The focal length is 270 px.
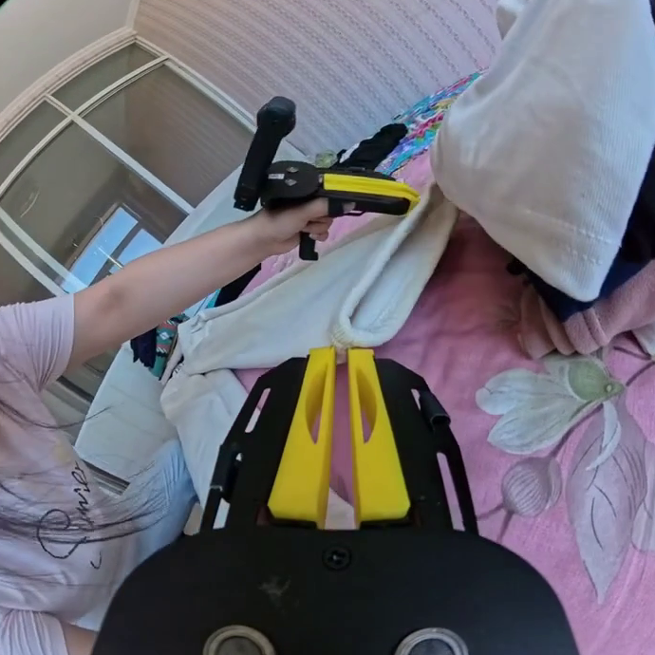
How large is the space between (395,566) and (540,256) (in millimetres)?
108

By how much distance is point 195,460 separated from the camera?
1.490 feet

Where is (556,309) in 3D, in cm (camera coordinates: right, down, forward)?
(12.1, -1.2, 11.0)

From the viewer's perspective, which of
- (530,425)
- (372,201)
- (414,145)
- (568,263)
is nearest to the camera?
(568,263)

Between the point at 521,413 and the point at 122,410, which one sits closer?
the point at 521,413

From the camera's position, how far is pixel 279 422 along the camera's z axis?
0.080m

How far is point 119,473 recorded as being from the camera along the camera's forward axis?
4.646 feet

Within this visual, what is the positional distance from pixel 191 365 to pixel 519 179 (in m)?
0.952

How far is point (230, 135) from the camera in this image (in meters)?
1.981

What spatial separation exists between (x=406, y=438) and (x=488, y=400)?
123 millimetres

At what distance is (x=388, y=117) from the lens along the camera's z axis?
146.2 centimetres

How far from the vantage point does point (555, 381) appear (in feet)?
0.425

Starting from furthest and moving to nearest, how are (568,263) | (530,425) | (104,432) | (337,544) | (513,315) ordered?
(104,432) → (513,315) → (530,425) → (568,263) → (337,544)

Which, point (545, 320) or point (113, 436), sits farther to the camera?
point (113, 436)

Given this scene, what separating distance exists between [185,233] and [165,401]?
1.198m

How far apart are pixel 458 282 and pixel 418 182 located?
12.07 inches

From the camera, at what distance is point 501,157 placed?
0.096 meters

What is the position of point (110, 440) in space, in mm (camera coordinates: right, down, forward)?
(-1530, 754, 1397)

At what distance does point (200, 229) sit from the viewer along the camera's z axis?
164.5 centimetres

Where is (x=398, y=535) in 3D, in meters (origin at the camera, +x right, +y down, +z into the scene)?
(0.015, 0.043, 0.044)

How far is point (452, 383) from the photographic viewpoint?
190 mm

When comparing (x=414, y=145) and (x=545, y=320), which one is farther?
(x=414, y=145)

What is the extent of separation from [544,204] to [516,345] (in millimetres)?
128
